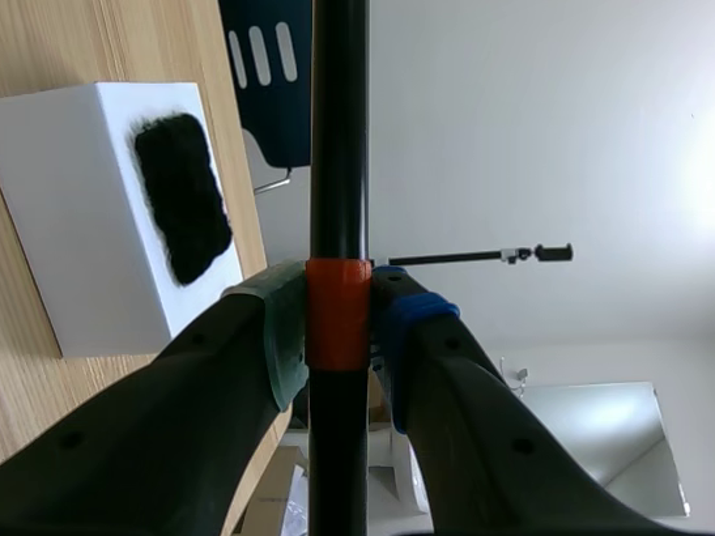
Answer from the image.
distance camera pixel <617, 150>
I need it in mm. Pixel <617, 150> sits about 1645 millimetres away.
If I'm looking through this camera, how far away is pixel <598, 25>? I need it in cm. The depth is 134.7 centimetres.
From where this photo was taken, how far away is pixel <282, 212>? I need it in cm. Roughly 183.0 centimetres from the viewpoint.
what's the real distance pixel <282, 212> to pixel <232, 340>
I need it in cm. Approximately 177.4 centimetres.
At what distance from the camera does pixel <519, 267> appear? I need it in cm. About 210.3 centimetres from the camera.
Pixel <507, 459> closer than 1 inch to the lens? no
